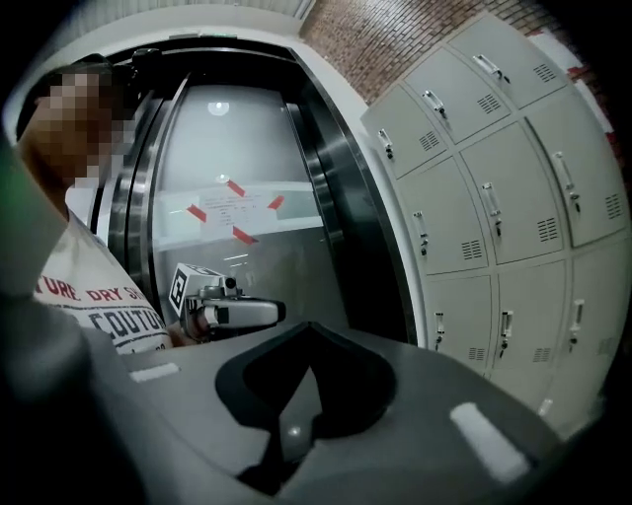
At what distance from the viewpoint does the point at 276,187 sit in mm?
621

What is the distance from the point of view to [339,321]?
0.62 m

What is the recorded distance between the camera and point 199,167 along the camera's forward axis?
483mm

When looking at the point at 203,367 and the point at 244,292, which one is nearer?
the point at 203,367

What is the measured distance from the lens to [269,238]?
0.56 m

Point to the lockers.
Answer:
(494, 217)

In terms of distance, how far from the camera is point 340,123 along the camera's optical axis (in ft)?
1.97

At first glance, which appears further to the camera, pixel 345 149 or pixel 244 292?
pixel 345 149

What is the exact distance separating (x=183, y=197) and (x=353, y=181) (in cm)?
69.2

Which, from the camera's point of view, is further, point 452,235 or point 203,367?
point 452,235

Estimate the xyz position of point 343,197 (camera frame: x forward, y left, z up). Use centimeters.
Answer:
(68.2, -12.6, 25.3)

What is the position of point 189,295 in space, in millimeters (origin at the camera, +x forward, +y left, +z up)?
(158, 168, -59)

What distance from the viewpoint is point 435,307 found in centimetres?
53.5

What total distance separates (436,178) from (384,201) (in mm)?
243

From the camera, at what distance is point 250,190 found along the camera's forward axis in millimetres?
564

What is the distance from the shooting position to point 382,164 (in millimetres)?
702

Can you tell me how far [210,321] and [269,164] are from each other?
69.9 centimetres

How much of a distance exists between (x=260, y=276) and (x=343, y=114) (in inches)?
38.08
